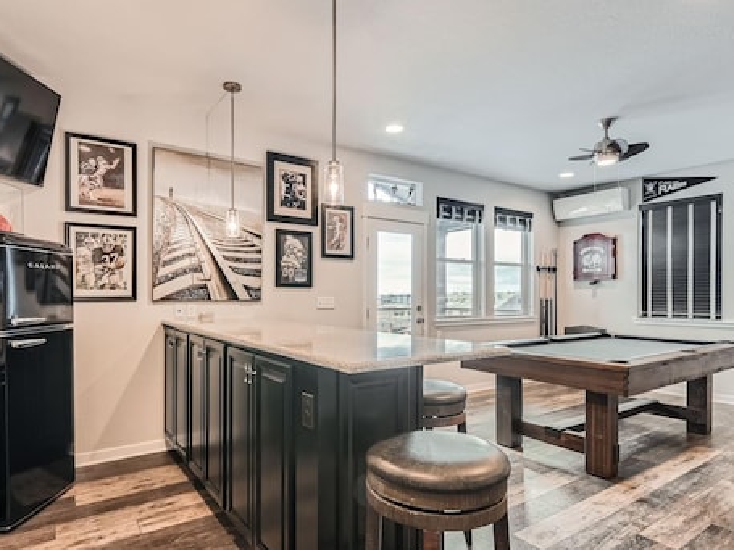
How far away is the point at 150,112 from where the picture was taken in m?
3.52

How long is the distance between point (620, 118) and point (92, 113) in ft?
13.7

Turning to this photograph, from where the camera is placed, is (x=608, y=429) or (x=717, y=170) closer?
(x=608, y=429)

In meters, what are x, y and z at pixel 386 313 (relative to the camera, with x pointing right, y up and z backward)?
(0.20, -0.43, -4.92)

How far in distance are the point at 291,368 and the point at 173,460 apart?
2.20 metres

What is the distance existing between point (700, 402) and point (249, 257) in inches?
162

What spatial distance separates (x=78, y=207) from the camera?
321 cm

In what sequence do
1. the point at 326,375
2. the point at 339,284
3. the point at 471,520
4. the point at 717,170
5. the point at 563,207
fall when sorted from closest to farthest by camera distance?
the point at 471,520
the point at 326,375
the point at 339,284
the point at 717,170
the point at 563,207

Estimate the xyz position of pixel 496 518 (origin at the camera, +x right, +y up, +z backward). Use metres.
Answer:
(0.38, -0.72, -1.34)

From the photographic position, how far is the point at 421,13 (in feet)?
7.97

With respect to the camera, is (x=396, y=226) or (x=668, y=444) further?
(x=396, y=226)

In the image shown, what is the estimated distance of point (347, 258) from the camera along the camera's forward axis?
459 cm

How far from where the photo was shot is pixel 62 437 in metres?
2.66

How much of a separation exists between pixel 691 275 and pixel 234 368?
5641 mm

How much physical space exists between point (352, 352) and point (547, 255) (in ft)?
18.9

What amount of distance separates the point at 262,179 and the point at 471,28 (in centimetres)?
217

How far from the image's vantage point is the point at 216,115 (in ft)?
12.2

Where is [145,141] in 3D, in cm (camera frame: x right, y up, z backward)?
(-172, 103, -350)

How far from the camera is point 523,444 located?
3748mm

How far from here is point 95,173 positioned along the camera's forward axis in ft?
10.8

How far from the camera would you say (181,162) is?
12.0ft

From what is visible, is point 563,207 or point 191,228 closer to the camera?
point 191,228

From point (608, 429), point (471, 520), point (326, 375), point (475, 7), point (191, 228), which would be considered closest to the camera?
point (471, 520)
